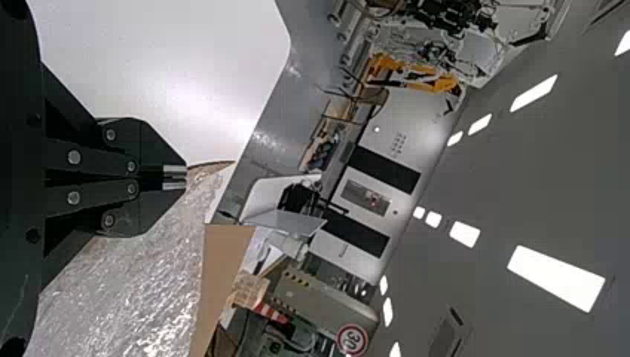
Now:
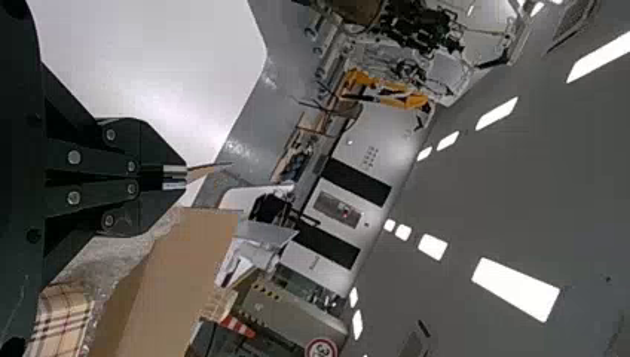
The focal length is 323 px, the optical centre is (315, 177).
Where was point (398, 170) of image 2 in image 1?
[428, 156]
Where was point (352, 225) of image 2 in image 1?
[381, 213]
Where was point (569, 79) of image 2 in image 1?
[619, 51]
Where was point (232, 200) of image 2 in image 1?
[260, 190]
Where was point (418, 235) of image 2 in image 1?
[449, 222]
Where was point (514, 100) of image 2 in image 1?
[553, 78]
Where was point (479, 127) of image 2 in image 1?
[514, 108]
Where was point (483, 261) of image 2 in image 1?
[520, 248]
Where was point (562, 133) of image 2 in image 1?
[609, 111]
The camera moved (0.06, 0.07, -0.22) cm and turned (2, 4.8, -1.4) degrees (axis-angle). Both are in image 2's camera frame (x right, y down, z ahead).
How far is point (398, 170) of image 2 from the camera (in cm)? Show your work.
Match in image 1: (428, 156)
Lens distortion: small
Without the rotation = (428, 156) rotated by (-2, -4.8, 1.4) degrees = (399, 170)
Shift in x = 399 - 398 = 1 px, too small to triangulate
Estimated depth ≈ 1030.5 cm
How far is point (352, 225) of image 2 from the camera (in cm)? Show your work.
Match in image 1: (381, 213)
Lens distortion: small
Without the rotation = (381, 213) rotated by (-2, -4.8, 1.4) degrees = (352, 225)
Shift in x = 352 - 352 = 0 px, too small to triangulate
Estimated depth ≈ 1062.4 cm
